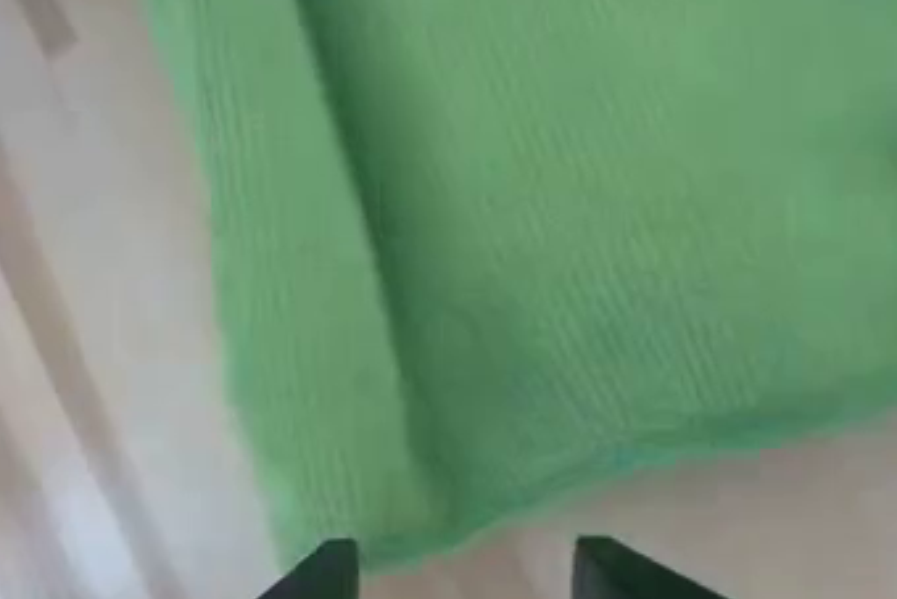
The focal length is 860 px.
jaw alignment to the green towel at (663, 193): 30 mm to the right, 43 mm up
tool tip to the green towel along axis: 34 mm
